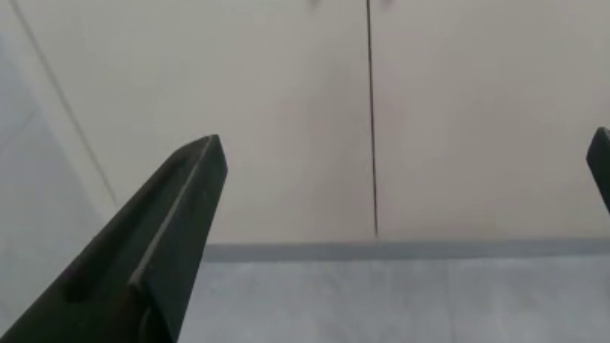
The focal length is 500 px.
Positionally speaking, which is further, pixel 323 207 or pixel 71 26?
pixel 323 207

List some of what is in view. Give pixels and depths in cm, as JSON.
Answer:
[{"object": "grey floor", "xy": [390, 316], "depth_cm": 76.4}, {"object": "double cupboard doors", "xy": [375, 59], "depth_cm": 52.0}]

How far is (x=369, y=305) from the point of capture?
78.0 cm

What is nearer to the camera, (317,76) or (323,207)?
(317,76)

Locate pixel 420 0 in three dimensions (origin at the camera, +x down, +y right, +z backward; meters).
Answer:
(-0.167, 0.113, -0.473)

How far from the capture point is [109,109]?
0.599 metres

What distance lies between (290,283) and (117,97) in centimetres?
39.7

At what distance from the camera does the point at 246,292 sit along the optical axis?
32.67 inches

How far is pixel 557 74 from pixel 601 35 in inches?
2.28

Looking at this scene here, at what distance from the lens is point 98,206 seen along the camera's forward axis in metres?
0.741

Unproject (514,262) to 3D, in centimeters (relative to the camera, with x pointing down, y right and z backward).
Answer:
(15.0, 34.5, -78.3)

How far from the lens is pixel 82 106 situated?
1.958 ft

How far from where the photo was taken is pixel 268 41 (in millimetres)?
520

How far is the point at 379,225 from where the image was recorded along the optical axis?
2.244ft

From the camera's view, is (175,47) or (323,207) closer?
(175,47)

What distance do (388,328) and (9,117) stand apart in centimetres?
56.8

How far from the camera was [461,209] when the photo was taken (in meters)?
0.653

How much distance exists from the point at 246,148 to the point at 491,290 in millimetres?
446
